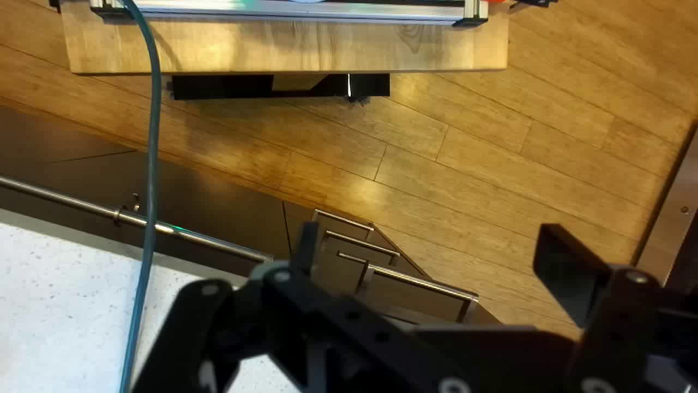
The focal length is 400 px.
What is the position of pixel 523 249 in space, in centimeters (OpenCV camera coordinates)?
(65.6, 19.5, 152.0)

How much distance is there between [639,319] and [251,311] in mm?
96

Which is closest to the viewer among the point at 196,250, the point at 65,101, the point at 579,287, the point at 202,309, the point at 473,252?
the point at 202,309

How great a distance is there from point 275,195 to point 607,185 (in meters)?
1.253

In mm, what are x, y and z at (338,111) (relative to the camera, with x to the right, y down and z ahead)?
(-39, -286, 1311)

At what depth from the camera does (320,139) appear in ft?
4.320

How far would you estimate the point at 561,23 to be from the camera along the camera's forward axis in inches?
54.60

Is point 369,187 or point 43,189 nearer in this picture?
point 43,189

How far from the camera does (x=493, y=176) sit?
143.8cm

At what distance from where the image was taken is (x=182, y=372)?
0.267ft

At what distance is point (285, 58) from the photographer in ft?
1.822

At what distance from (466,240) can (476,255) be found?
0.071m

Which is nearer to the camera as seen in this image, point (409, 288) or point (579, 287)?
point (579, 287)

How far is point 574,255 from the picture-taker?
13.4cm

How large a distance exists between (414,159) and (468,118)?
23.7 cm

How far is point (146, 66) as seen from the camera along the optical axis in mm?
512

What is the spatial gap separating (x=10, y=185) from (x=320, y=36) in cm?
41.5

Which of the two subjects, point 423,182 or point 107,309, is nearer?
point 107,309

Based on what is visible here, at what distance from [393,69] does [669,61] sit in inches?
58.67

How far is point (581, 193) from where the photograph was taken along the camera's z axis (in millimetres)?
1522

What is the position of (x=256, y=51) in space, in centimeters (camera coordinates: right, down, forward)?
(-12.9, -20.1, 54.6)

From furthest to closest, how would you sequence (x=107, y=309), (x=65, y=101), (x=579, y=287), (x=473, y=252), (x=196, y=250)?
(x=473, y=252), (x=65, y=101), (x=196, y=250), (x=107, y=309), (x=579, y=287)

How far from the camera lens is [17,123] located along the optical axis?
3.033 ft
